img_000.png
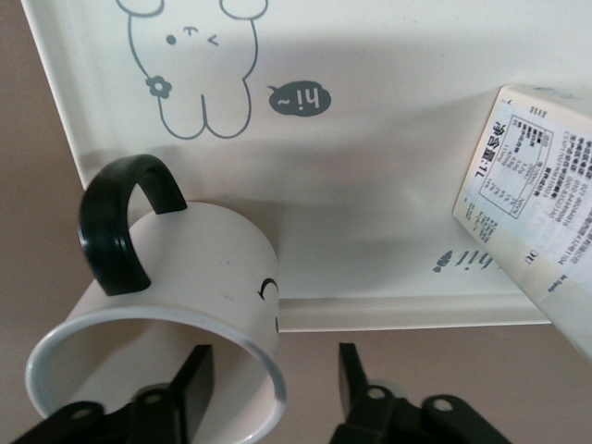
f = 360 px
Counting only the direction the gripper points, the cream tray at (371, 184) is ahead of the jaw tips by 3.3 centimetres.
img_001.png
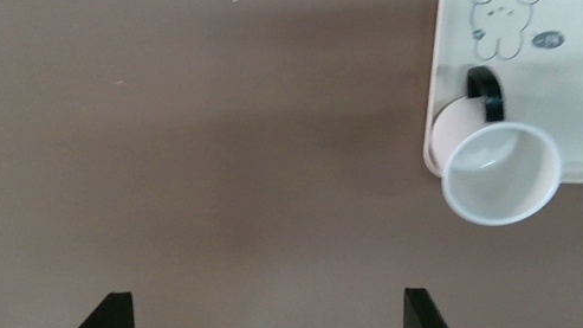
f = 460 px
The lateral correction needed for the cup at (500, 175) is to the right.
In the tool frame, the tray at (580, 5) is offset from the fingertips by 25.3 centimetres right, 14.7 centimetres up and 24.6 centimetres forward.
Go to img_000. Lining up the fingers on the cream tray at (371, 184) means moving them 4.9 centimetres right and 8.2 centimetres up.
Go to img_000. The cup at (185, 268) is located 6.3 centimetres from the end effector's fingertips.
